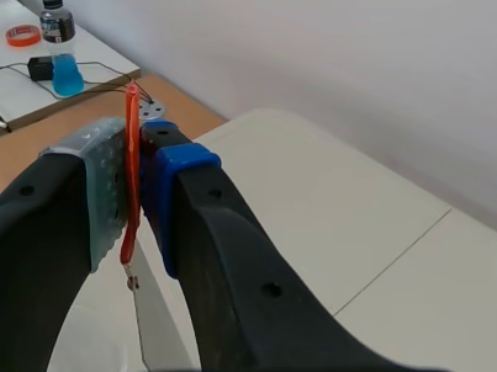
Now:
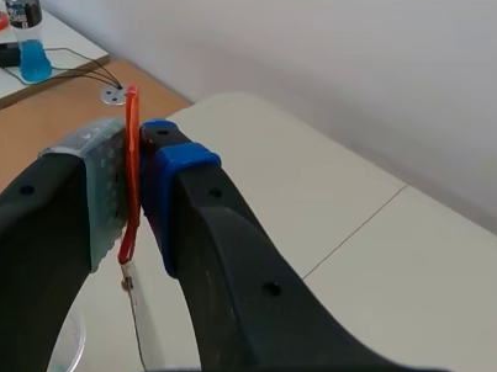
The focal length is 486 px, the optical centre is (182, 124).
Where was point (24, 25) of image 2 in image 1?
[57, 39]
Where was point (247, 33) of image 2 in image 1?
[281, 49]
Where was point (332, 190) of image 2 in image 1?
[373, 212]
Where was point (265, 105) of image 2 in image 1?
[302, 122]
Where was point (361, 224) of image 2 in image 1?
[405, 249]
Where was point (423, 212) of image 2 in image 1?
[470, 237]
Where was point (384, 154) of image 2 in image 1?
[424, 174]
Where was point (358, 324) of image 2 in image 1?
[404, 355]
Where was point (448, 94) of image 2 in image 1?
[494, 113]
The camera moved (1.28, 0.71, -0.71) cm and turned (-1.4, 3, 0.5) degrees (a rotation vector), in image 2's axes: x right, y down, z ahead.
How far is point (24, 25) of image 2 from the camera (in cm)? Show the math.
Same point in image 1: (57, 39)
Lens distortion: small
Without the rotation = (57, 39) rotated by (1.4, -3, -0.5) degrees = (28, 27)
Shift in x = 28 − 24 = 4 px, too small to triangulate
Estimated depth ≈ 100.3 cm
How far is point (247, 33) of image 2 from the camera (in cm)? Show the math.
Same point in image 1: (281, 49)
Lens distortion: small
Without the rotation = (281, 49) rotated by (1.4, -3, -0.5) degrees = (254, 37)
Shift in x = 254 − 247 = 7 px, too small to triangulate
Estimated depth ≈ 84.6 cm
